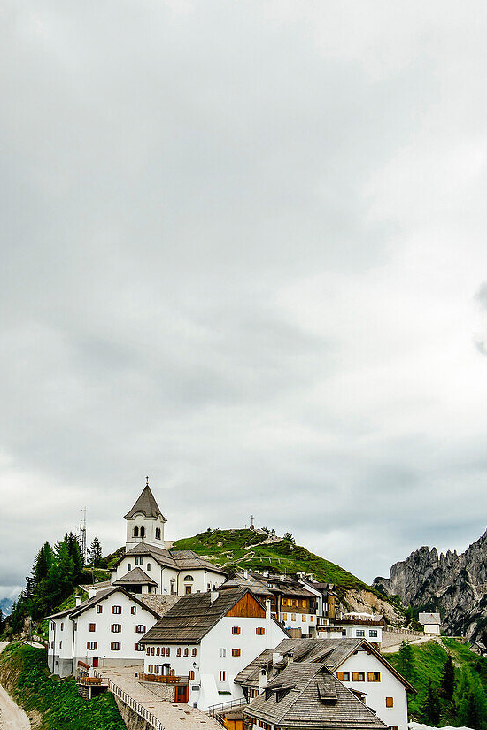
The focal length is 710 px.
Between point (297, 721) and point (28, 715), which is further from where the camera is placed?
point (28, 715)

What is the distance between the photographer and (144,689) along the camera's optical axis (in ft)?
240

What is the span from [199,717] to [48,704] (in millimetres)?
20498

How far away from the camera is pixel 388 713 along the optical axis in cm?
6017

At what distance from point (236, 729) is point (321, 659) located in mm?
9034

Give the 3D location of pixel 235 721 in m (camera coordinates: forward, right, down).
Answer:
(59.19, -0.60, 30.08)

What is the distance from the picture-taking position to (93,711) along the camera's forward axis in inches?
2672

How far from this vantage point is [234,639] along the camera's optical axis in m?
73.6

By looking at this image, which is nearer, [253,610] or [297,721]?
[297,721]

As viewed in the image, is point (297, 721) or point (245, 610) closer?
point (297, 721)

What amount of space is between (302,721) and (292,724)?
850mm

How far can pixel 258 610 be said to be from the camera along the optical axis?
76.2m

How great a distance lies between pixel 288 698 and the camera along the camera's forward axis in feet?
165

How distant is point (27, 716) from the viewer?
74566mm

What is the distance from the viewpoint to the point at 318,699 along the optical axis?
4881 cm

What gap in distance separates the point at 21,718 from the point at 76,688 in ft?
19.7

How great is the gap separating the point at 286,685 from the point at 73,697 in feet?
99.4

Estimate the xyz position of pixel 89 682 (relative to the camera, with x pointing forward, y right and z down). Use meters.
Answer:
(73.30, -15.74, 32.96)

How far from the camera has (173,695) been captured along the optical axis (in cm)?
7156

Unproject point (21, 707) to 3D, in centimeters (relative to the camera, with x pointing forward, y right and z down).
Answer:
(7755, -2400, 3748)

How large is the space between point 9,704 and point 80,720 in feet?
53.7
